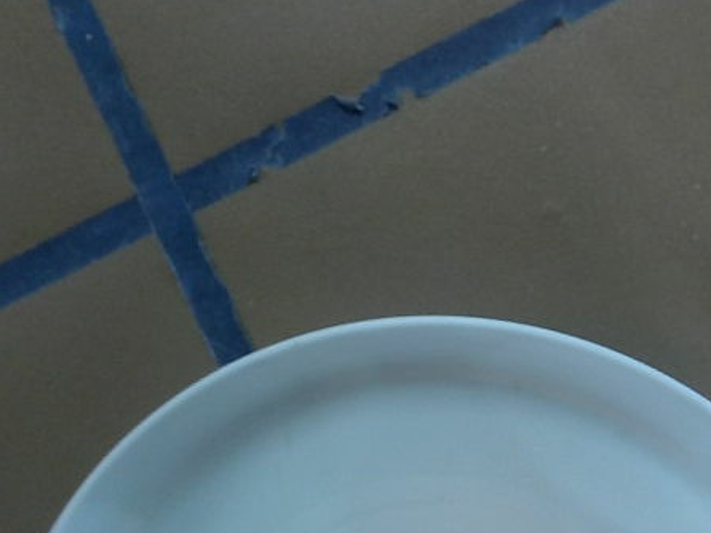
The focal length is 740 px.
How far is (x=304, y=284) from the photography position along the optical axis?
0.17m

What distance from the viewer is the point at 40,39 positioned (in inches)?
7.31

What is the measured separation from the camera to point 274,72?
176 millimetres

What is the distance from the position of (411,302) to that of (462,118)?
43mm

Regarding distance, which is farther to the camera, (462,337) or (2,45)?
(2,45)

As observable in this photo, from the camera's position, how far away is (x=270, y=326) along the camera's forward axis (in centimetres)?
17.3

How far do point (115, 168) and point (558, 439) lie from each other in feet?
0.39

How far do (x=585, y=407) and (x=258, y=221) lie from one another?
85 mm

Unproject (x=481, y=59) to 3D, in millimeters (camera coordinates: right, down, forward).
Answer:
(29, -47, 169)

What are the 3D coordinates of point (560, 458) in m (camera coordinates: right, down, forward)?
(0.045, 0.042, 0.157)

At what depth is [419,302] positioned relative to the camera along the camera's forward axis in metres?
0.17

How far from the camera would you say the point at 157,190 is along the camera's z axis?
17.9 centimetres

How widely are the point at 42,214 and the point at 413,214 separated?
89 mm

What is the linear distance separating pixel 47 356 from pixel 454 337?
99 mm

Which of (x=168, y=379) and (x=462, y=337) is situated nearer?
(x=462, y=337)

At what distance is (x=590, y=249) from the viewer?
0.529ft

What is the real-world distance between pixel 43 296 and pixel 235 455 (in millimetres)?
61

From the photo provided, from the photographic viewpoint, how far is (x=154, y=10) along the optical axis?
0.596 ft

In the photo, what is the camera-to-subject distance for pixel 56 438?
180mm

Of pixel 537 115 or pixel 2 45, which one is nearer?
pixel 537 115

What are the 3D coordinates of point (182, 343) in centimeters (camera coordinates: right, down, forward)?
(-4.0, 1.8, 17.6)
